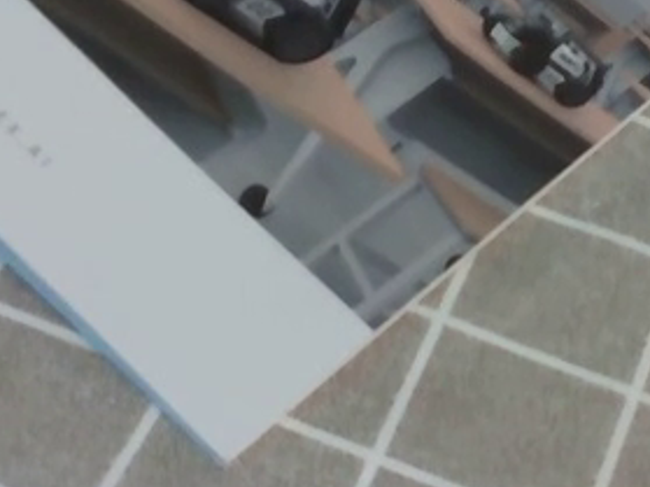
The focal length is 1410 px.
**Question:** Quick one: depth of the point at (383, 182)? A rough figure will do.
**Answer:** 350 mm.

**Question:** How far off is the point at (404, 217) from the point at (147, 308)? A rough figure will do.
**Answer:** 65 mm.

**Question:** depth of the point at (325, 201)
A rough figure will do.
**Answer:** 346 mm.

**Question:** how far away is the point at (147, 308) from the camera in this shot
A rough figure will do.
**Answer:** 328 mm.

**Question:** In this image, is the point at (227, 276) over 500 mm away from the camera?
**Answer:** No.

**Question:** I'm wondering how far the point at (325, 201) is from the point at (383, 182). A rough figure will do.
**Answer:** 16 mm.

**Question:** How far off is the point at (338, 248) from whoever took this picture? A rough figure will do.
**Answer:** 339 mm.

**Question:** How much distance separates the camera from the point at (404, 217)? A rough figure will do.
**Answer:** 345 mm.

